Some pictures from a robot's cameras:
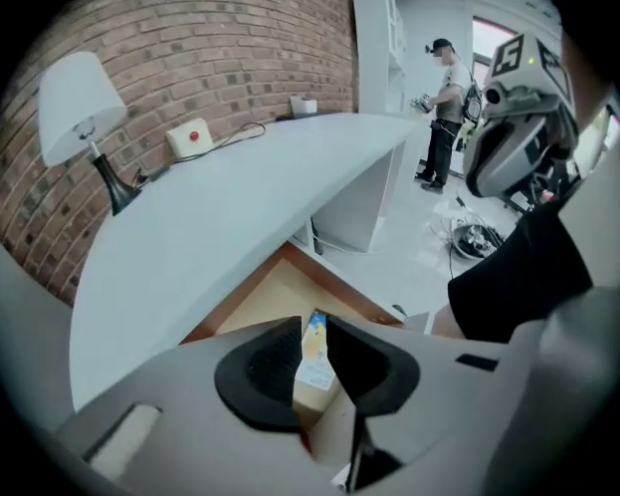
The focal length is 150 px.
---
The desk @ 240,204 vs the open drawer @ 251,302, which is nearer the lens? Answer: desk
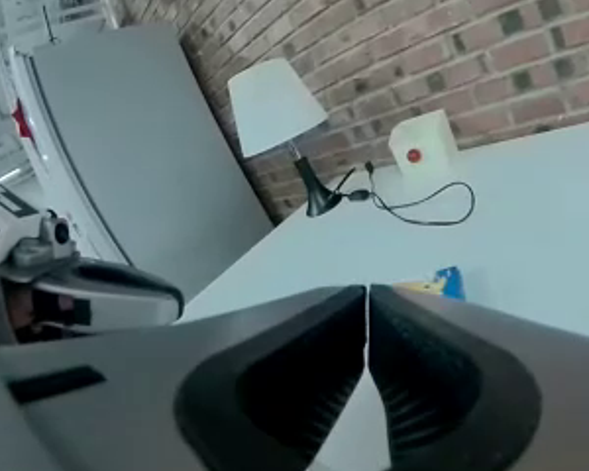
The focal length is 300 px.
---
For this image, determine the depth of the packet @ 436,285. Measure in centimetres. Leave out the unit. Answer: 29.7
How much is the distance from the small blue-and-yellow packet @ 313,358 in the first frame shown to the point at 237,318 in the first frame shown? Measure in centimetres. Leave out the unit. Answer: 17.3
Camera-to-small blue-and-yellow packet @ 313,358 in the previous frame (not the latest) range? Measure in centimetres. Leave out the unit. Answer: 25.0
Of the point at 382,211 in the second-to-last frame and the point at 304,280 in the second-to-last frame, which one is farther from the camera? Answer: point at 382,211 in the second-to-last frame
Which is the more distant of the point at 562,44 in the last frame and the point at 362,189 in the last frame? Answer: point at 362,189 in the last frame
